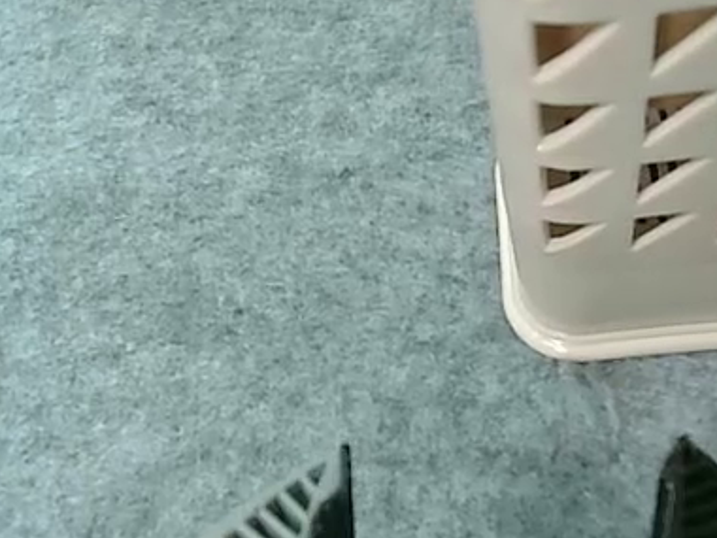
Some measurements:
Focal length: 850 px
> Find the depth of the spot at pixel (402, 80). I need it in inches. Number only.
9.4
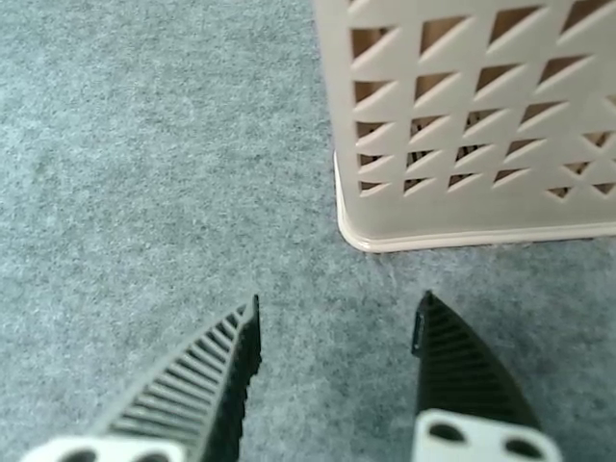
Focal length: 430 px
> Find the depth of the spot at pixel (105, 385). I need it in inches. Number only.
7.1
